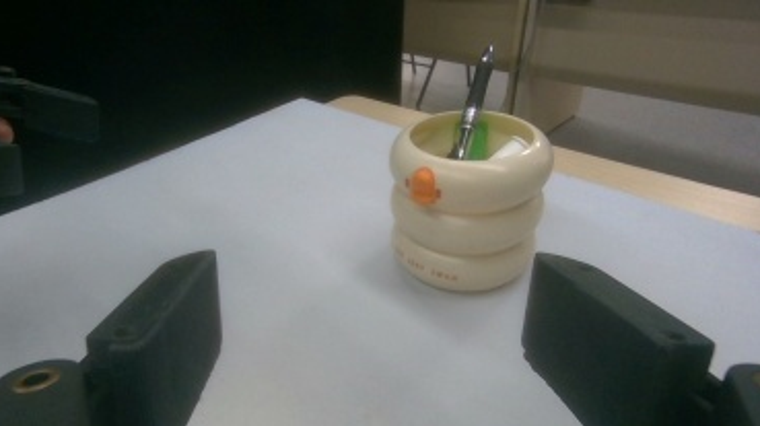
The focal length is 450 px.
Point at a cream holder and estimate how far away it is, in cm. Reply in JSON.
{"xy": [466, 202], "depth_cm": 26.5}
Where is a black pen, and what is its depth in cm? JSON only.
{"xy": [468, 120], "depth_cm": 30.6}
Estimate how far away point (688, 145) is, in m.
1.811
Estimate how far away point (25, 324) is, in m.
0.332
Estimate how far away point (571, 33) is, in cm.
146.9
